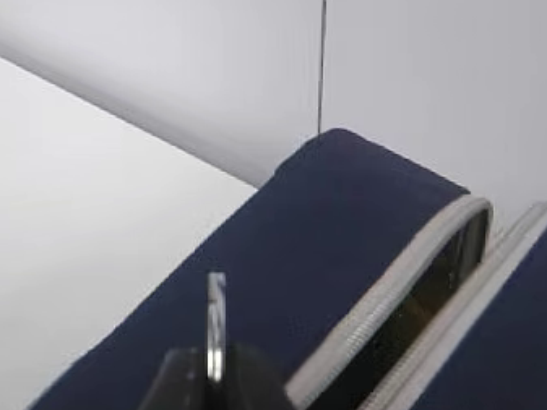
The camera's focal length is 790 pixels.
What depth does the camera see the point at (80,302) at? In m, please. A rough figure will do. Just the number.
0.52
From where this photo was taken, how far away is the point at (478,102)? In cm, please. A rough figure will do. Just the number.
48
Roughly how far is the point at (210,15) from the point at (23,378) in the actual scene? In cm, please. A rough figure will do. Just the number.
29
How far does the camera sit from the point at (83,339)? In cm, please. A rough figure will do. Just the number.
49
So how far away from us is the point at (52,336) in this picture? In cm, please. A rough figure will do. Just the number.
50
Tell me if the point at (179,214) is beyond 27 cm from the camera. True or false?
true
